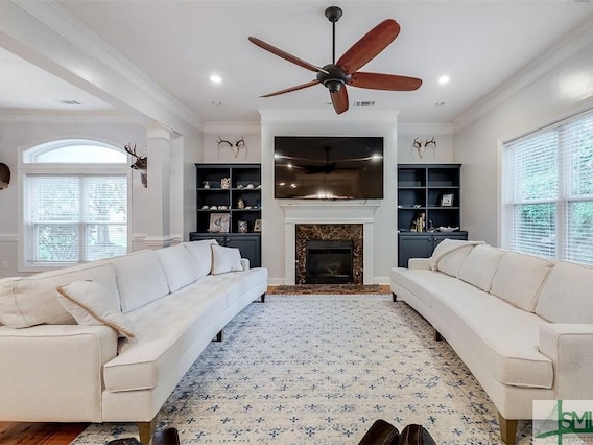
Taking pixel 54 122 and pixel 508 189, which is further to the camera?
pixel 54 122

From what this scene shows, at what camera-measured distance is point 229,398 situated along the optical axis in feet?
6.36

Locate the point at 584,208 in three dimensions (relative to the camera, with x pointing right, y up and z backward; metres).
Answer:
(2.79, 0.14, -2.84)

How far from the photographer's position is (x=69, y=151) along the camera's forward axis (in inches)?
218

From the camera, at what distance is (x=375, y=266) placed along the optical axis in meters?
5.17

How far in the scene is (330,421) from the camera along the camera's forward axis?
1.69 meters

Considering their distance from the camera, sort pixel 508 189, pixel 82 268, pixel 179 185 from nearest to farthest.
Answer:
pixel 82 268 → pixel 508 189 → pixel 179 185

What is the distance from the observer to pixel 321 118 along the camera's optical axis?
507 centimetres

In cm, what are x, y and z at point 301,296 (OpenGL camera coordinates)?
(8, -107, -440)

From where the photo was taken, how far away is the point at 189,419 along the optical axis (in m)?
1.75

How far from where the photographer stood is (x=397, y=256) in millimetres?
5156

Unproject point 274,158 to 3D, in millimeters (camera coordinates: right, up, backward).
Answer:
(-369, 1084, -5112)

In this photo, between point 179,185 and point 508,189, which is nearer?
point 508,189

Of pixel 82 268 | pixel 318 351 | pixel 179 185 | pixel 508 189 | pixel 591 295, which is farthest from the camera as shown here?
pixel 179 185

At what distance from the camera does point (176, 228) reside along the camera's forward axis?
5004mm

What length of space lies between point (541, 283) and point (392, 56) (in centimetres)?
256

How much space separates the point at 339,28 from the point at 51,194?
18.3 ft

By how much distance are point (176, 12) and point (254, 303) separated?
3.24 metres

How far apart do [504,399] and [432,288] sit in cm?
147

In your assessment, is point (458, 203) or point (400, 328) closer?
point (400, 328)

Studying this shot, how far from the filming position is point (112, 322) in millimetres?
1668

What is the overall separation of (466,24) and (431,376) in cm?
294

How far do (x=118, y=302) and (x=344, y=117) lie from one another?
4.24 meters
